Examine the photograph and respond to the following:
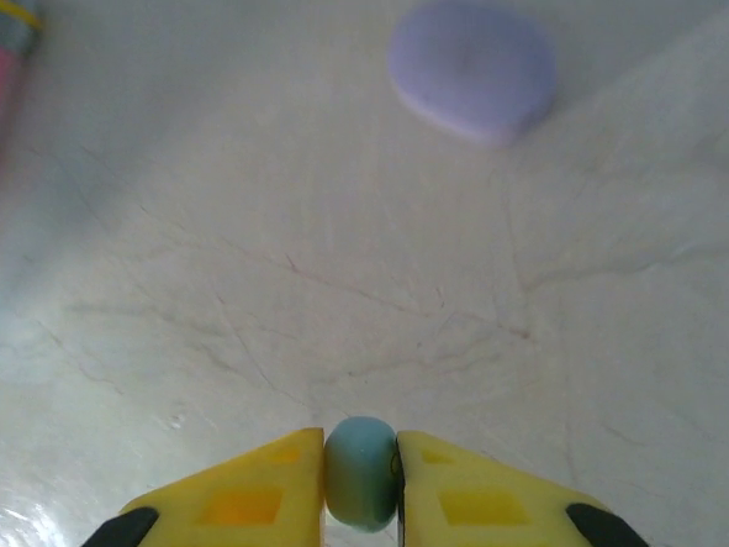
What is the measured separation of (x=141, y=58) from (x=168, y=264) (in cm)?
11.2

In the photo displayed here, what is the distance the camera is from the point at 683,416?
154 millimetres

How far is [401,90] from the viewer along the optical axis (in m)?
0.170

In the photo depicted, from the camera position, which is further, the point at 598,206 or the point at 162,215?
the point at 162,215

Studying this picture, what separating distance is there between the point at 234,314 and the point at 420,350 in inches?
3.38

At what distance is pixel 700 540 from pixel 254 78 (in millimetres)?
242

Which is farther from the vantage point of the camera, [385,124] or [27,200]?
[27,200]

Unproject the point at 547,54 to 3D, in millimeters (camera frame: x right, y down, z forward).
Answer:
(57, -69, 153)

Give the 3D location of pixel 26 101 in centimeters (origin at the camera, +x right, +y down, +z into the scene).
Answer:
(-20.0, -10.2, 28.0)

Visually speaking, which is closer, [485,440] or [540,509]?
[540,509]

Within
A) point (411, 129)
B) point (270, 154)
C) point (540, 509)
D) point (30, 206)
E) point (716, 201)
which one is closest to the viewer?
point (540, 509)

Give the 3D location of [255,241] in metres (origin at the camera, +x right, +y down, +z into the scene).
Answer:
(-0.048, -0.014, 0.215)

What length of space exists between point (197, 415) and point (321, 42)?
17.6 cm

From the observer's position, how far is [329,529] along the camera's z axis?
19.3cm

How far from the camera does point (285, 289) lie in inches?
8.19

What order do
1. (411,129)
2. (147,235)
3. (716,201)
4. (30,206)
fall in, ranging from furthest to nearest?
(30,206), (147,235), (411,129), (716,201)

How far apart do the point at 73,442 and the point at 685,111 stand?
30.5cm

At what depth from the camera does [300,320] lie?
0.671 ft

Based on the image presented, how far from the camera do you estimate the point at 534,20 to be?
179 mm

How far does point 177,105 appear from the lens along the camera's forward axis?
0.238 metres

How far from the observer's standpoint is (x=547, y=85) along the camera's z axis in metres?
0.153

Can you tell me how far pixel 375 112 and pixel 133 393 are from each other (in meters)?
0.175

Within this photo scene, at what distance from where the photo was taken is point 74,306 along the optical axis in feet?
0.831
